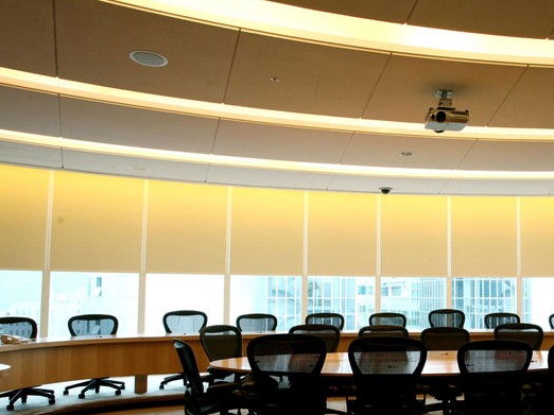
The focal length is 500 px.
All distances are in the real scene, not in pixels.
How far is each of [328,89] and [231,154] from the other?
235cm

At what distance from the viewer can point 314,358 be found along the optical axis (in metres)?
3.90

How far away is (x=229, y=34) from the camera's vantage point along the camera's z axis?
4438 millimetres

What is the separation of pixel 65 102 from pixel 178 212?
13.3ft

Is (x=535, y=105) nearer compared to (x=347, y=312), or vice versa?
(x=535, y=105)

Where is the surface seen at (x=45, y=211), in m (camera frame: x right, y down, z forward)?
(-3.77, 0.13, 9.14)

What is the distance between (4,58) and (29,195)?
4.62 metres

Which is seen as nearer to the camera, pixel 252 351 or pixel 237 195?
pixel 252 351

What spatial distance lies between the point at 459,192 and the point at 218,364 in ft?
19.4

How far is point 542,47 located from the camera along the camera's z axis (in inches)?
182

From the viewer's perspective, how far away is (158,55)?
477 centimetres

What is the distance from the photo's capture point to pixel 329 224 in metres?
9.99

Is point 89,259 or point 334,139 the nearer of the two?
point 334,139

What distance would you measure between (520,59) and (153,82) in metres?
3.48

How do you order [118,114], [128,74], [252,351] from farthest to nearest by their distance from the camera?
[118,114] > [128,74] > [252,351]

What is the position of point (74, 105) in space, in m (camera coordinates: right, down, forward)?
(-2.09, -1.04, 5.92)

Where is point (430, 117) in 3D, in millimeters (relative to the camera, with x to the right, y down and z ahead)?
(1573, -914, 5093)

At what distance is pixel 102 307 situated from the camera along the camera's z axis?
9344 mm

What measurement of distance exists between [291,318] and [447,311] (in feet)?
11.7

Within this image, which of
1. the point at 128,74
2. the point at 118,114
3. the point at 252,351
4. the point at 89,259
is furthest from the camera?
the point at 89,259

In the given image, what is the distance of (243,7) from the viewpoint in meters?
4.57

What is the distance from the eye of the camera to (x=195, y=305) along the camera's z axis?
31.8ft

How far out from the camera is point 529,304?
9702 millimetres
